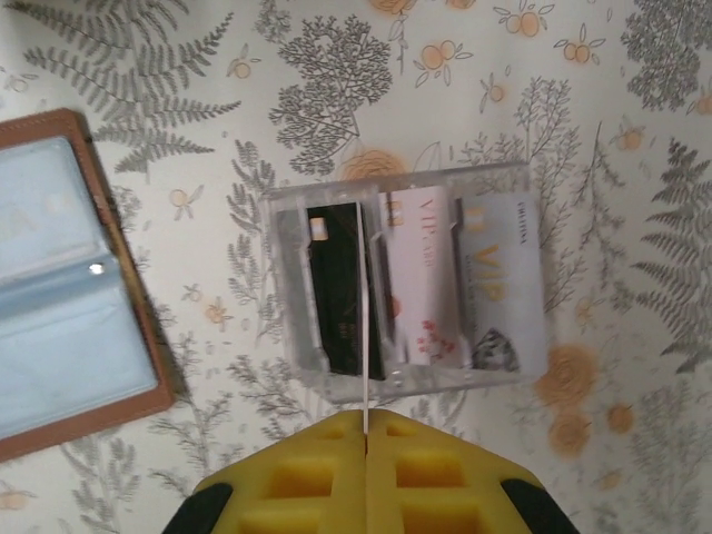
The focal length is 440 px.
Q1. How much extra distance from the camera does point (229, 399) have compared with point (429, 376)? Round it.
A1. Depth difference is 4 cm.

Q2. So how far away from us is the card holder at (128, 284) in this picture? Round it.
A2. Close to 22 cm.

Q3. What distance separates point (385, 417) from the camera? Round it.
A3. Close to 9 cm.

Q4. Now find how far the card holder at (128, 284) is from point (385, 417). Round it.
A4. Estimated: 19 cm.

